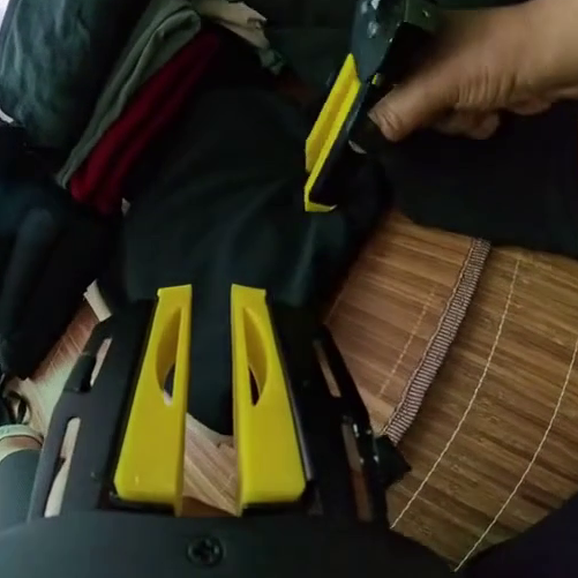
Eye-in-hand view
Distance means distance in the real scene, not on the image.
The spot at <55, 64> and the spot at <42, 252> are 27.7 cm apart.
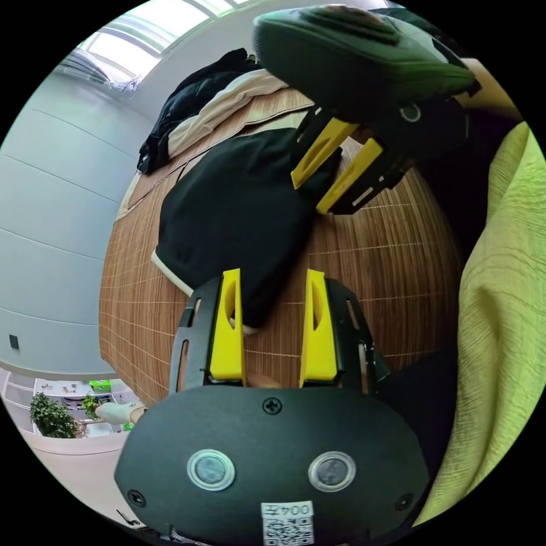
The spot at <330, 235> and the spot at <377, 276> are 8.4 cm apart.
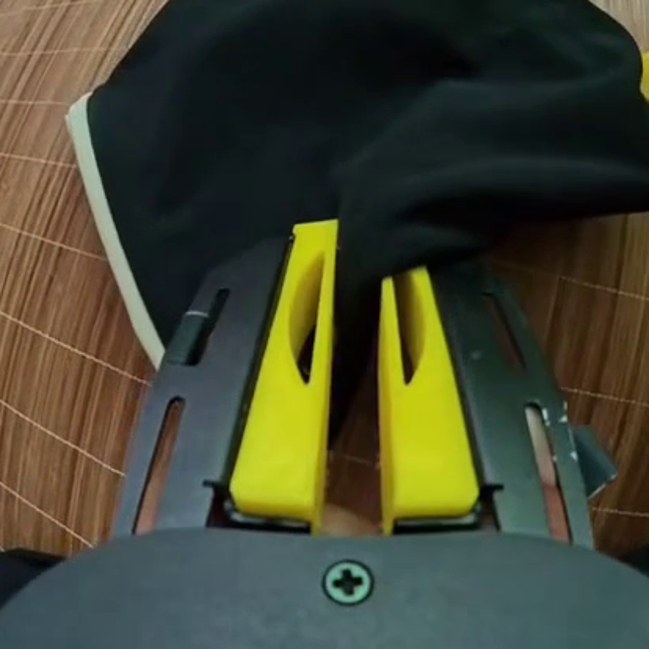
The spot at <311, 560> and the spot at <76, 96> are 42.9 cm apart.
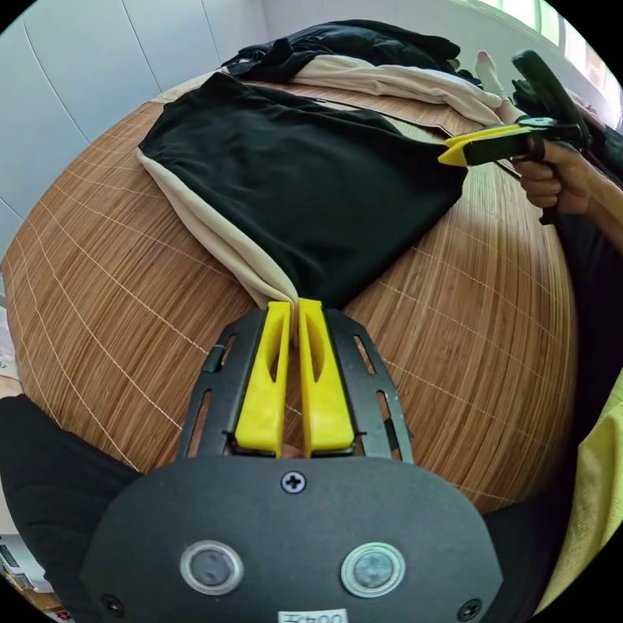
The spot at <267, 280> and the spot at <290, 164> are 17.8 cm apart.
